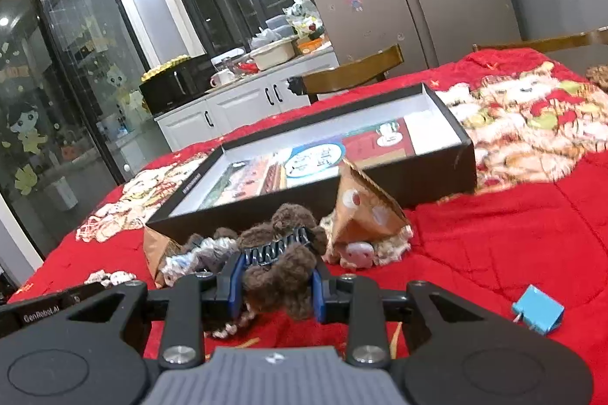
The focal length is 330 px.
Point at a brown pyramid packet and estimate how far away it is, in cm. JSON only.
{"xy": [367, 214], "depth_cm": 19.7}
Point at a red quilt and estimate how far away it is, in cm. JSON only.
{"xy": [480, 264], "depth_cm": 16.1}
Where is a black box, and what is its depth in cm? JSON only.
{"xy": [430, 176], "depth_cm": 22.5}
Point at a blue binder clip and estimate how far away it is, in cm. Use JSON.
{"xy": [536, 308], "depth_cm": 10.9}
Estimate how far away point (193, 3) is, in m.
2.250
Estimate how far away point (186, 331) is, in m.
0.065
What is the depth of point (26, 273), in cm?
118.6
